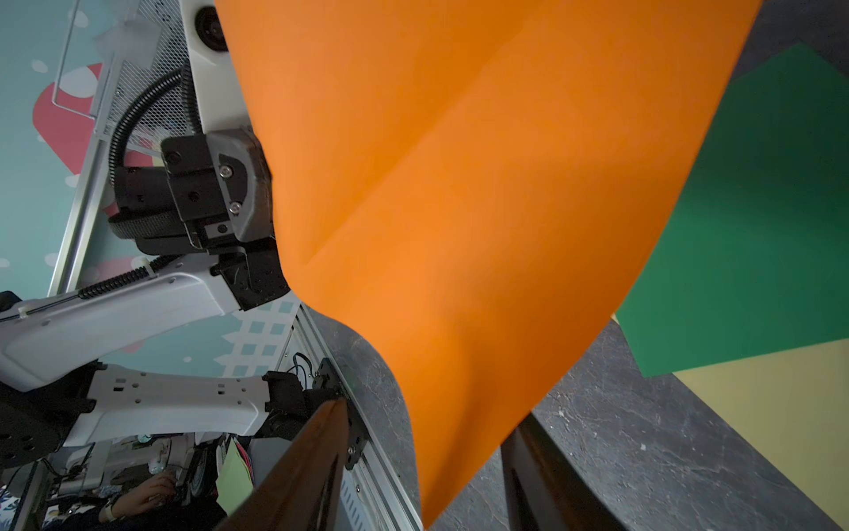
Input: Which way in the onboard image, up or down, gets the tool pointing at the orange sheet seen at (482, 139)?
[1] up
[2] down
Output: [1] up
Input: How far should the end effector advance along its axis to be level with the yellow sheet seen at (770, 393)?
[1] 0.08 metres
[2] 0.12 metres
Output: [1] 0.08 metres
Input: how much further forward from the jaw tips to the orange sheet seen at (482, 139)
I need it in meters.
Output: 0.01 metres
Input: Horizontal alignment with the green paper seen at (741, 288) requires moving which way, left or right?
[1] right
[2] left
Output: [1] right
Input: what's the side-to-side gap from the fingers to the yellow sheet seen at (770, 393)
[1] right by 0.24 metres
[2] left by 0.24 metres
Output: [1] right by 0.24 metres
